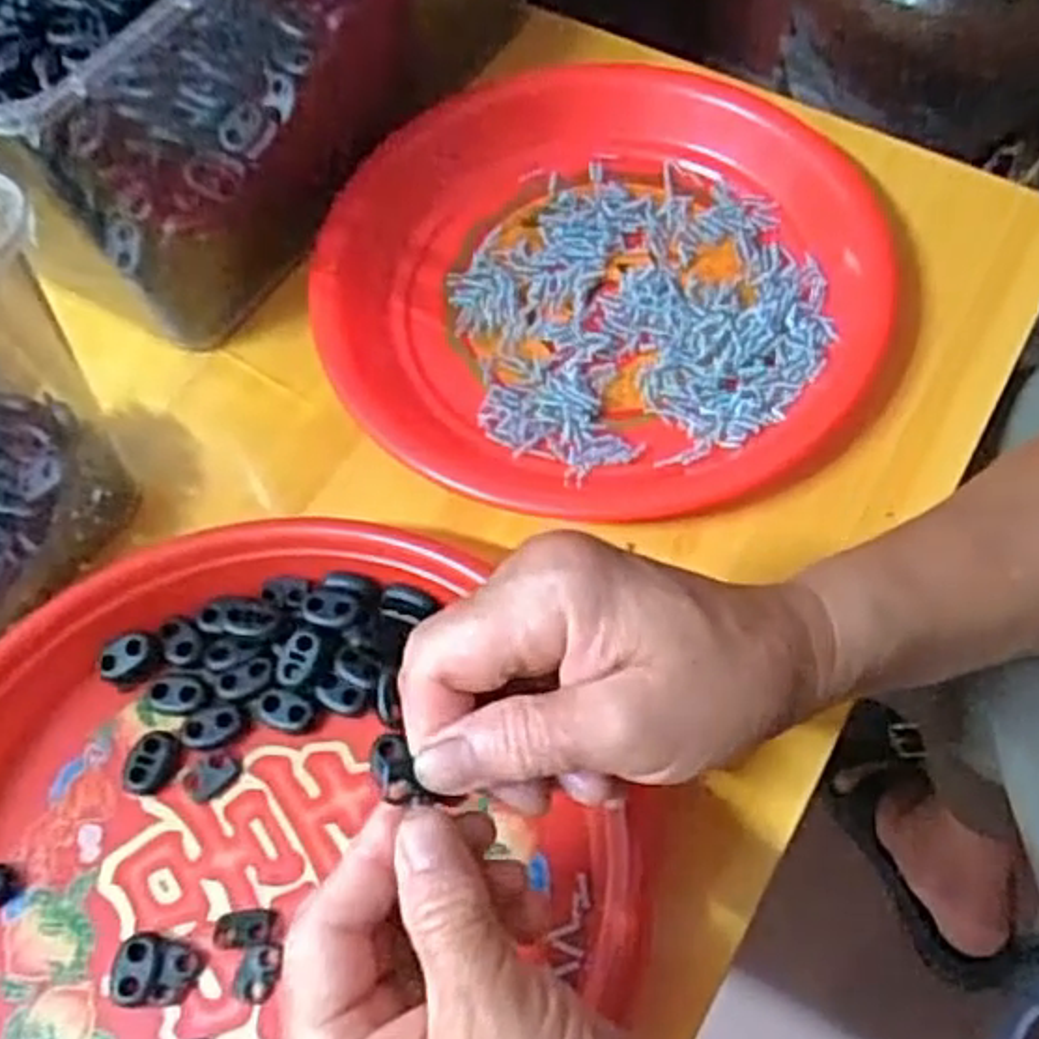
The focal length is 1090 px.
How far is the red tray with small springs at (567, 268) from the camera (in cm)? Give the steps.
Edges: (307, 295), (902, 295)
True span ~ 24.8 cm
Span in pixels = 902 - 307 = 595 px
Distance from the camera = focal length * true span / span in pixels = 1090 * 24.8 / 595 = 45.4 cm
